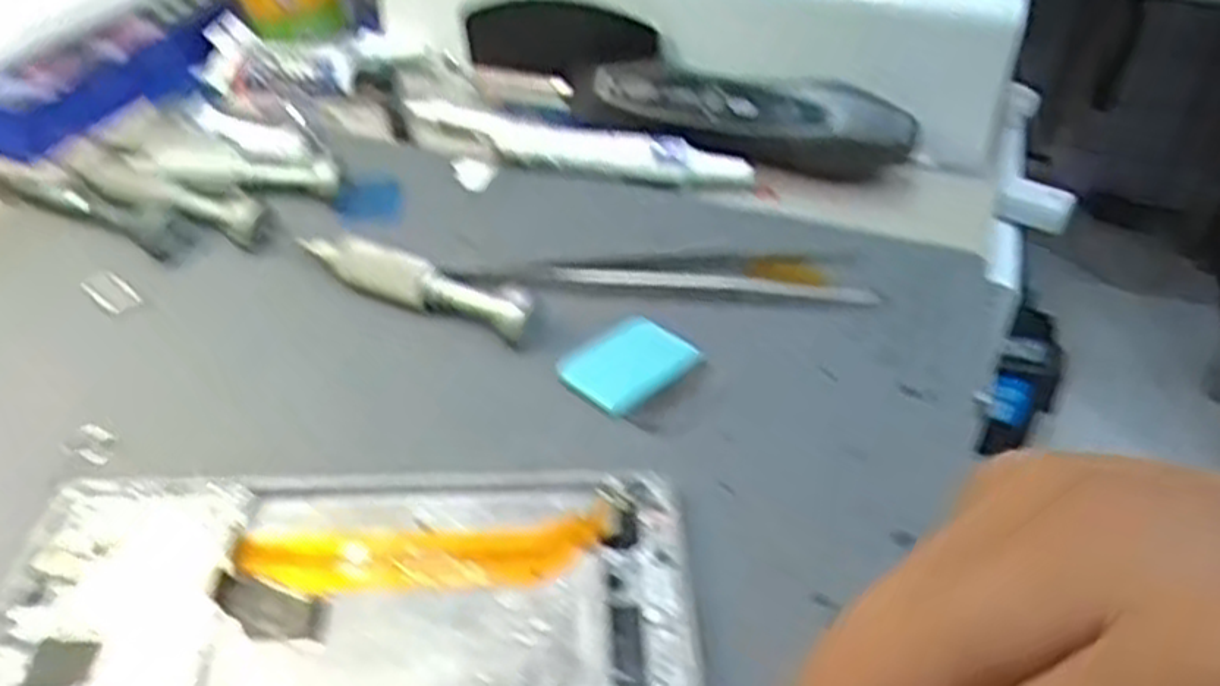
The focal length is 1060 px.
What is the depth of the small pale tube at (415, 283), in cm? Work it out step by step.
Edges: (297, 240), (528, 322)
Real size ≈ 8.1 cm
Size in the image = sqrt((528 - 297)^2 + (322 - 240)^2) = 245 px
Depth = focal length * real size / size in the image = 1060 * 8.1 / 245 = 35.0 cm
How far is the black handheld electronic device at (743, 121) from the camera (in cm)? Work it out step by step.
Edges: (577, 73), (913, 149)
Real size ≈ 14.2 cm
Size in the image = sqrt((913 - 577)^2 + (149 - 73)^2) = 344 px
Depth = focal length * real size / size in the image = 1060 * 14.2 / 344 = 43.8 cm
